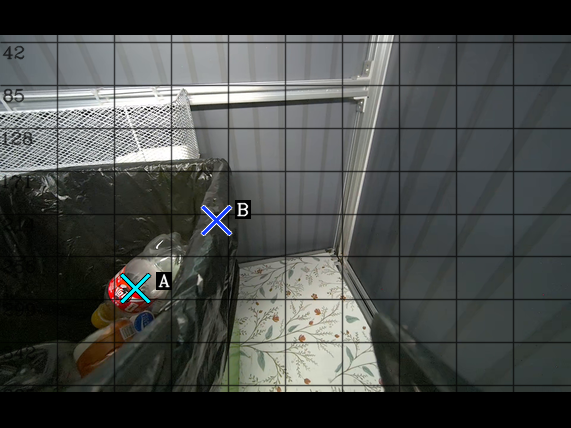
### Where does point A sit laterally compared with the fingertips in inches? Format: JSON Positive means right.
{"right_in": -6.9}

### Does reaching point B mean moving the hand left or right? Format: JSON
{"result": "left"}

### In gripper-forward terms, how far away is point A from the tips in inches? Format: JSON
{"result_in": 5.0}

